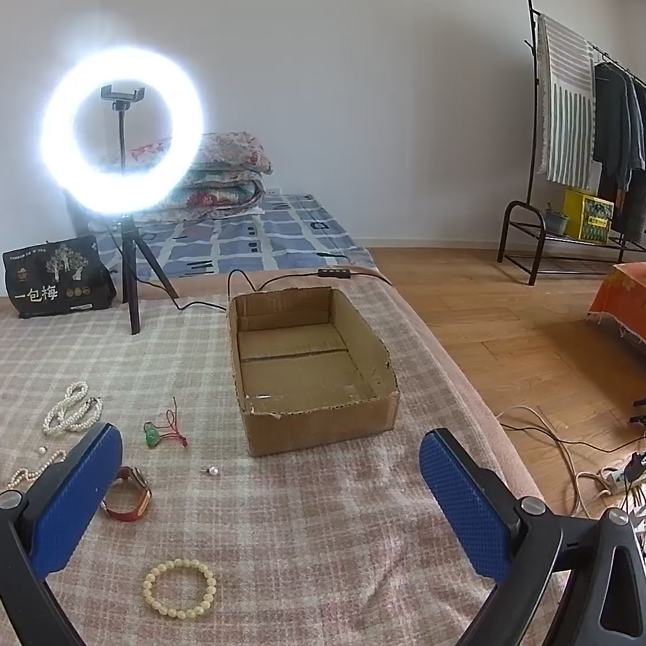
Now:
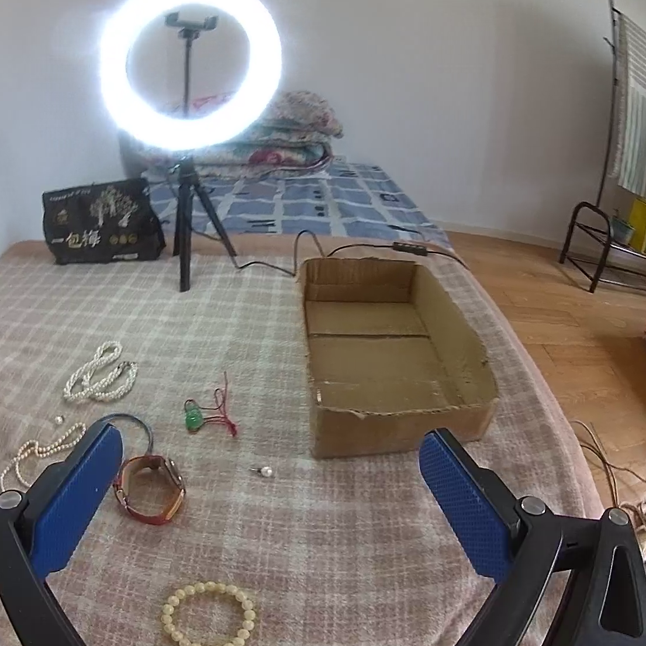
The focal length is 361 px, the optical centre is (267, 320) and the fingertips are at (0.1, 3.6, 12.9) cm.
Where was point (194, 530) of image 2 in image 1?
[161, 521]
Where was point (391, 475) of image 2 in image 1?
[315, 463]
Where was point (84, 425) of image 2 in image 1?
[64, 451]
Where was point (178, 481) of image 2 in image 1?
[144, 484]
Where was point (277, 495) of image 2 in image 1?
[223, 488]
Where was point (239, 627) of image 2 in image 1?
[205, 593]
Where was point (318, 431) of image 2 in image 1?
[248, 434]
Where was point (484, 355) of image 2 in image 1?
[387, 358]
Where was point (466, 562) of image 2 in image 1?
[385, 525]
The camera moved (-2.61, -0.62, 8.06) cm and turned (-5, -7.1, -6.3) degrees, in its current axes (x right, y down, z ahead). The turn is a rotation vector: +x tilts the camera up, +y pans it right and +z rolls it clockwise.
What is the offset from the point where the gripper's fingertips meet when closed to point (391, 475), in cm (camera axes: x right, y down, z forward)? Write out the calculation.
Same point in image 1: (315, 463)
Lens distortion: too large to triangulate
Depth by eye ≈ 26.9 cm
Right of the camera ≈ 10.3 cm
Down from the camera ≈ 12.9 cm
From the fingertips = (right, down, depth) - fingertips = (10.3, 12.9, 26.9) - (0.1, 3.6, 12.9) = (10.2, 9.3, 14.0) cm
Between the fingers? no
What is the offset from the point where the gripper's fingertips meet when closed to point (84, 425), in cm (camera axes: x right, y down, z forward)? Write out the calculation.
Same point in image 1: (64, 451)
Lens distortion: too large to triangulate
Depth by eye ≈ 30.9 cm
Right of the camera ≈ -17.9 cm
Down from the camera ≈ 10.3 cm
From the fingertips = (right, down, depth) - fingertips = (-17.9, 10.3, 30.9) - (0.1, 3.6, 12.9) = (-18.0, 6.7, 18.0) cm
Between the fingers? no
